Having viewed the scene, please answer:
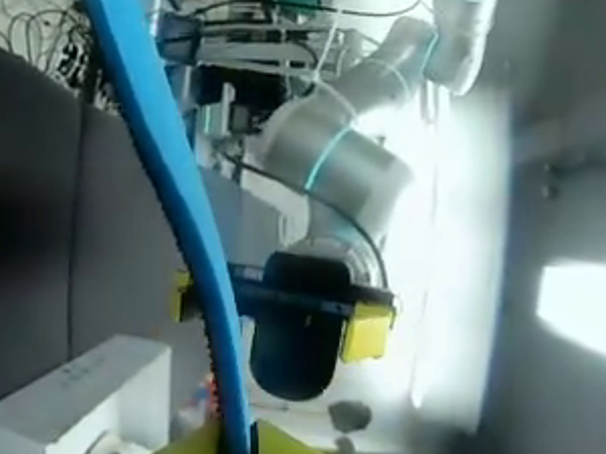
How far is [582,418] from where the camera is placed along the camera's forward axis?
98.22 inches

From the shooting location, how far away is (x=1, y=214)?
37.1 centimetres

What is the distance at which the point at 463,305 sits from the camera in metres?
4.580

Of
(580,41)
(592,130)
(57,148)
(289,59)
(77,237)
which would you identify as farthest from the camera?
(580,41)

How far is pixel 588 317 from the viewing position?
1982 mm

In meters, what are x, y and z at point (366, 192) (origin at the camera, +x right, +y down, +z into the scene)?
(0.066, -0.036, 0.439)

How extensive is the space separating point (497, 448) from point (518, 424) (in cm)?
49.8

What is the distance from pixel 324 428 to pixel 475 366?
1902mm

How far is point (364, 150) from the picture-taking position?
44.8 centimetres

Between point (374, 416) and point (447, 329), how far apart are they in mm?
1309

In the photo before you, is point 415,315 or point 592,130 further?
point 415,315

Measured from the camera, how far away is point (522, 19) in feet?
12.853

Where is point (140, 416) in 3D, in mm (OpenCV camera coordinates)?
(-281, 333, 659)

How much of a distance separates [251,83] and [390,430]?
4066mm

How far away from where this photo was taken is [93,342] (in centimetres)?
59.5

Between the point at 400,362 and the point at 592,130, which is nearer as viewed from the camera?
the point at 592,130

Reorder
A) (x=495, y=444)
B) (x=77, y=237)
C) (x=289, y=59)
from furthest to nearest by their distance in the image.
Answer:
(x=495, y=444)
(x=289, y=59)
(x=77, y=237)

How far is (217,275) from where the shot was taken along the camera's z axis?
0.080 metres

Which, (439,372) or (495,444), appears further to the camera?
(439,372)

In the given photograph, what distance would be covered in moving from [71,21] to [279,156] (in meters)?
1.625

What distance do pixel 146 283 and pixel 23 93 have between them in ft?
1.625

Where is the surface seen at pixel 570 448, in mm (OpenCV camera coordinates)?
(2165, 1626, 2513)

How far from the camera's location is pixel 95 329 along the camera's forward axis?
59.9 centimetres
